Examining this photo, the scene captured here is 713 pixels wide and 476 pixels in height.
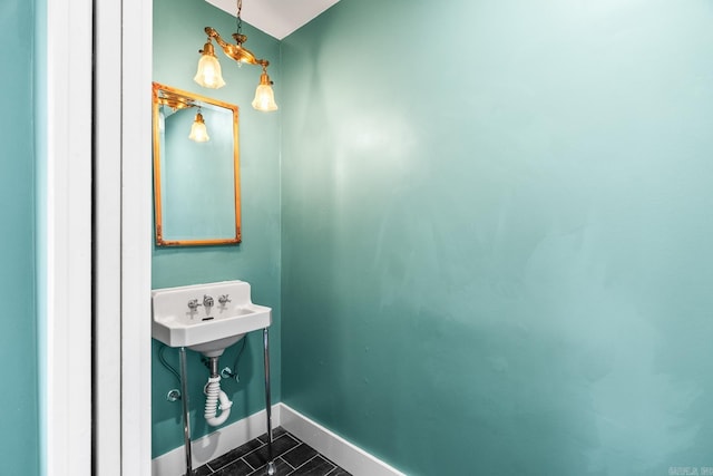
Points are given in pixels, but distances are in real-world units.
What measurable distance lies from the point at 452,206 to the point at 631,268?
0.63 m

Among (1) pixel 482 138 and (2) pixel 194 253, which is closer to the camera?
(1) pixel 482 138

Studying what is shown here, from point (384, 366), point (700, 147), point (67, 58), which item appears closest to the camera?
point (67, 58)

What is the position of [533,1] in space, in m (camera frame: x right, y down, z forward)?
(0.65, -0.86, 1.16)

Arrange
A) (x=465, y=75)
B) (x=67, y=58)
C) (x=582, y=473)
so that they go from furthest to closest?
1. (x=465, y=75)
2. (x=582, y=473)
3. (x=67, y=58)

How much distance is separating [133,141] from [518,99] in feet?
4.14

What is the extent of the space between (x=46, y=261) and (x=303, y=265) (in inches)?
62.0

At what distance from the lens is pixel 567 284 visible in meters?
1.11

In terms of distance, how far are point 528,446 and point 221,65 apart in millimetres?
2397

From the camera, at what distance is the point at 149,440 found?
447 mm

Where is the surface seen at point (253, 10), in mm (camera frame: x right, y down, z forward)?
(-598, -1319, 1837)

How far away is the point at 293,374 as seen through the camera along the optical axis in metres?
2.07

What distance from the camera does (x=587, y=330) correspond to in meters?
1.08

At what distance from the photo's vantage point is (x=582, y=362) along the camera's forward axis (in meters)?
1.09

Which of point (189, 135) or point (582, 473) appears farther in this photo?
point (189, 135)

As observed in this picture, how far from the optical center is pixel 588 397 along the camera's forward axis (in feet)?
3.52

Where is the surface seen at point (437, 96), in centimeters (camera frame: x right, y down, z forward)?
(36, -63, 140)

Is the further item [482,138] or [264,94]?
[264,94]

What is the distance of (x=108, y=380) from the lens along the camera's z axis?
42 centimetres

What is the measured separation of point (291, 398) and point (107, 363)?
189cm

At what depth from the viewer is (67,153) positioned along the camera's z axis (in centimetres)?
40

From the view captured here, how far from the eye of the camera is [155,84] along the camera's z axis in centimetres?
160

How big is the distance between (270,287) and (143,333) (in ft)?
5.60
